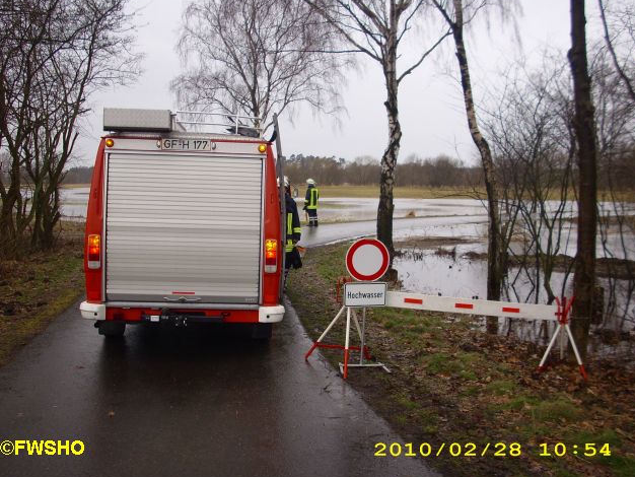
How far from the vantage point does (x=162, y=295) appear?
617 cm

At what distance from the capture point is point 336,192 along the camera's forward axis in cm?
7155

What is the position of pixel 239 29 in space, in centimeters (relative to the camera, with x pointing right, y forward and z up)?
(-347, 2472, 932)

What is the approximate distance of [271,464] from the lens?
392cm

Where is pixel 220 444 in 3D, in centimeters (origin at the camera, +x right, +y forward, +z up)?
(-74, 421, -156)

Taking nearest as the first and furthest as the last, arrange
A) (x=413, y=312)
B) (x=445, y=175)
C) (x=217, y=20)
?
1. (x=413, y=312)
2. (x=445, y=175)
3. (x=217, y=20)

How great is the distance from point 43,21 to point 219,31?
15.0 metres

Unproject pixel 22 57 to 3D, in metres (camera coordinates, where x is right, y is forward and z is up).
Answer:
(-6.37, 11.92, 3.91)

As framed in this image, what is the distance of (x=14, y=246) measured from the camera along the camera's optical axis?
13.3m

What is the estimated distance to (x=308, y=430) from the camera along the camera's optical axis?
14.9 feet

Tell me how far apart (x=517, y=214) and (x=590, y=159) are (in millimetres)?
5025

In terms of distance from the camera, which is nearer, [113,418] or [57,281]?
[113,418]

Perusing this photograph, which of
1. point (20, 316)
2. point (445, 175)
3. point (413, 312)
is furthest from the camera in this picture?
point (445, 175)

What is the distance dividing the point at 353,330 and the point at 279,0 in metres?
7.95

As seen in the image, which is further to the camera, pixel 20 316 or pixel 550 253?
pixel 550 253

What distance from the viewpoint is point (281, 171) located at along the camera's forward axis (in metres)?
7.85

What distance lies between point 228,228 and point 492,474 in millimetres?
3596

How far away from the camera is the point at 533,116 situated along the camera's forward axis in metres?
9.94

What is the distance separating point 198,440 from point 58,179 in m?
14.5

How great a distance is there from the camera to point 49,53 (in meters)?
12.6

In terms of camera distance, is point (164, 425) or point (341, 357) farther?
point (341, 357)

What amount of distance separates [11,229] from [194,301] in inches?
398

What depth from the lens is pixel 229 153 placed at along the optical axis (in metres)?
6.15
